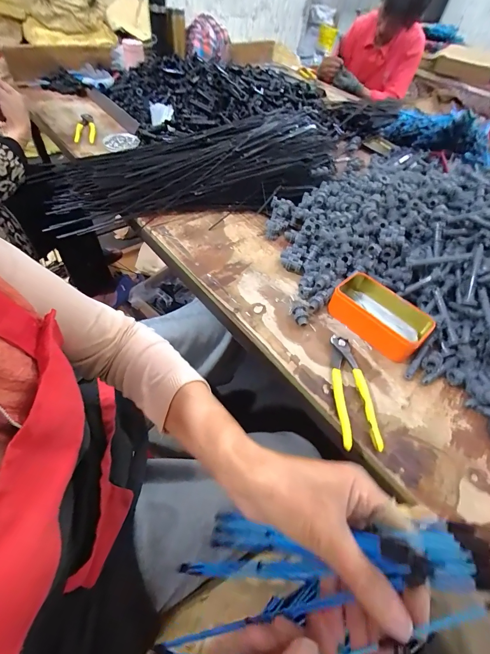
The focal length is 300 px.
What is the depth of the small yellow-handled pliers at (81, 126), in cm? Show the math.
Opposite edges: (90, 115), (90, 144)
Real size across the view ≈ 7.9 cm
Apparent size = 144 - 115 = 29 px
Distance = focal length × real size / apparent size = 300 × 7.9 / 29 = 81.7 cm
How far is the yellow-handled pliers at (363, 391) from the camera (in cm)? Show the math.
Opposite edges: (347, 340), (375, 449)
Real size across the view ≈ 15.4 cm
Apparent size = √((375 - 347)² + (449 - 340)²) = 113 px
Distance = focal length × real size / apparent size = 300 × 15.4 / 113 = 40.9 cm
